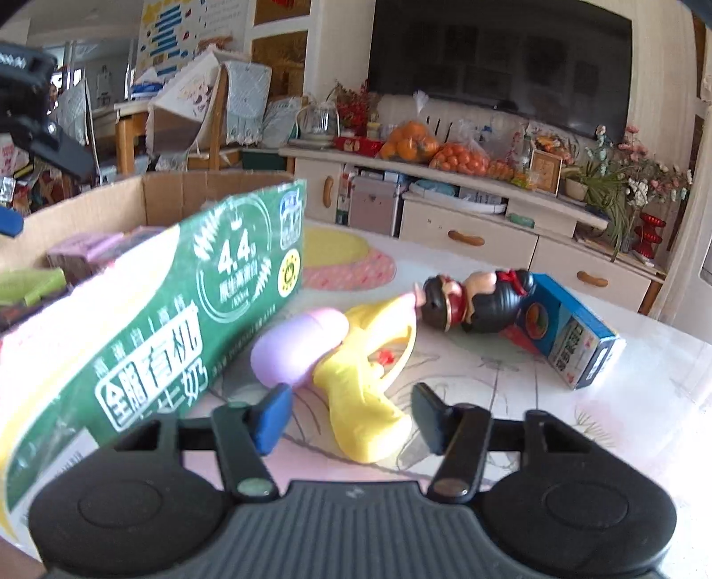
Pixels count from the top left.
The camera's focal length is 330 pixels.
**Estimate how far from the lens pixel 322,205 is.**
From the lens, pixel 322,205 is about 1310 mm away.

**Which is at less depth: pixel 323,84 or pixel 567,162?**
Pixel 323,84 and pixel 567,162 differ in depth, and the closer of them is pixel 567,162.

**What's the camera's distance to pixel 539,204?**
Pixel 539,204 appears at a camera distance of 953 mm.

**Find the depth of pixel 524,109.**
From where the picture was taken, pixel 524,109 is about 987 mm away.

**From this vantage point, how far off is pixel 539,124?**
Pixel 539,124 appears at a camera distance of 1020 mm.

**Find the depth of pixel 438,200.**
The camera sees pixel 438,200 at a depth of 1117 mm.

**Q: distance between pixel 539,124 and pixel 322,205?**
The direct distance between pixel 539,124 and pixel 322,205 works out to 968 mm.

